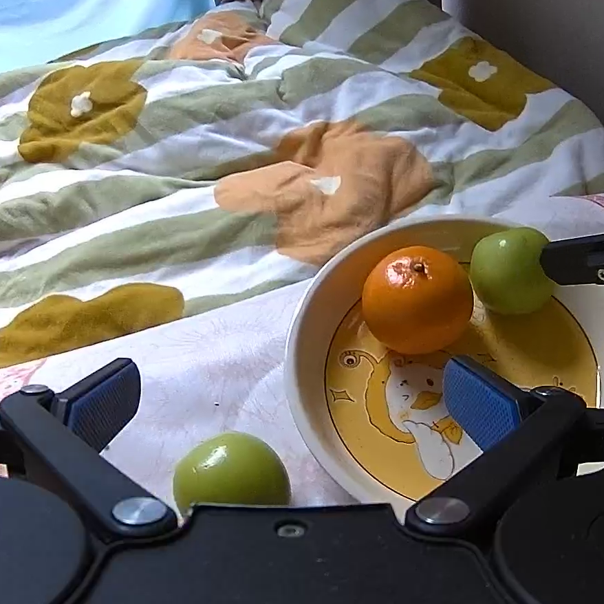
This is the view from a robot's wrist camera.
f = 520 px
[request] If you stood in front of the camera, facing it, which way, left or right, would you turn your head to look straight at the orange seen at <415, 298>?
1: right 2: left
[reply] 2
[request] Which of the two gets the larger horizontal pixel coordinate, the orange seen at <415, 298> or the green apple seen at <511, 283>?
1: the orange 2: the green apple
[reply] 2
